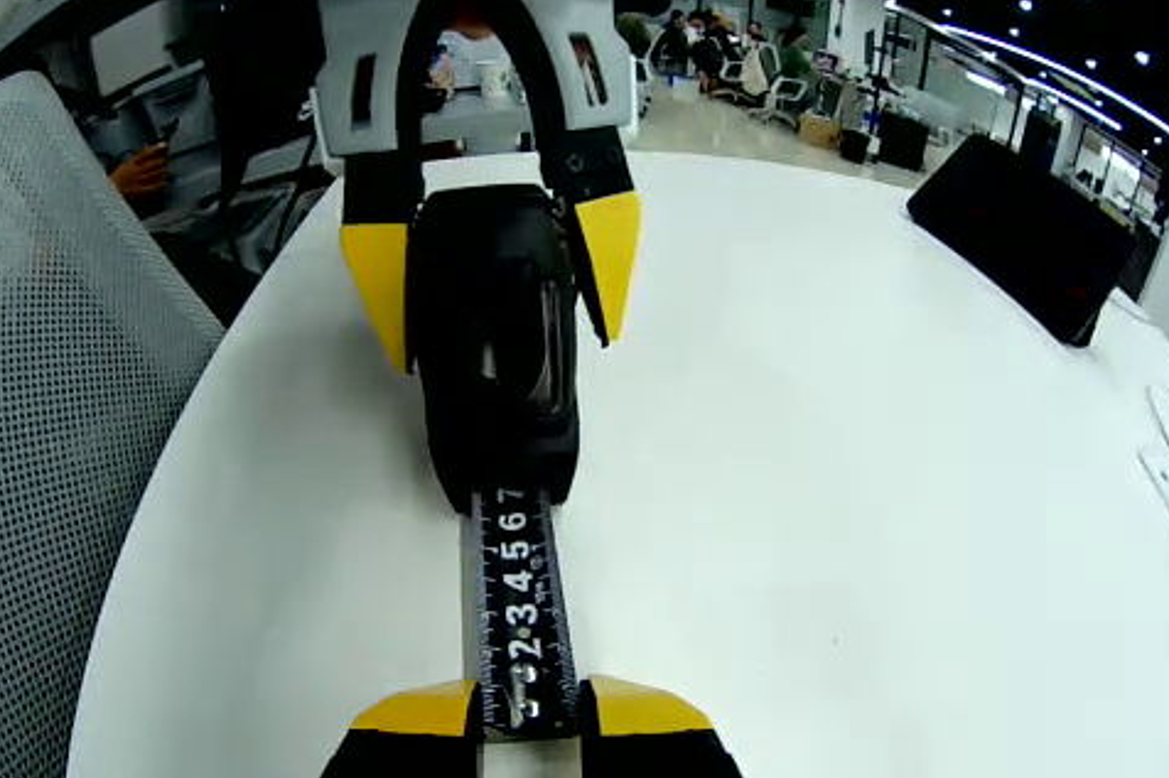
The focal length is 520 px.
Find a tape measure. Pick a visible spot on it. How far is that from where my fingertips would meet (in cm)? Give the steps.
Where the fingertips would meet: pixel (532, 677), depth ≈ 12.5 cm
Tape measure: pixel (521, 609), depth ≈ 13.1 cm
Ahead = object depth - fingertip depth = 13.1 - 12.5 = 0.6 cm
Right of the fingertips ≈ -0.3 cm
Down from the fingertips ≈ -1.7 cm
Distance = √(ahead² + right² + down²) = √(0.6² + (-0.3)² + (-1.7)²) = 1.8 cm
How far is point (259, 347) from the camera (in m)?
0.240
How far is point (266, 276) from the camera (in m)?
0.298
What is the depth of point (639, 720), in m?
0.084
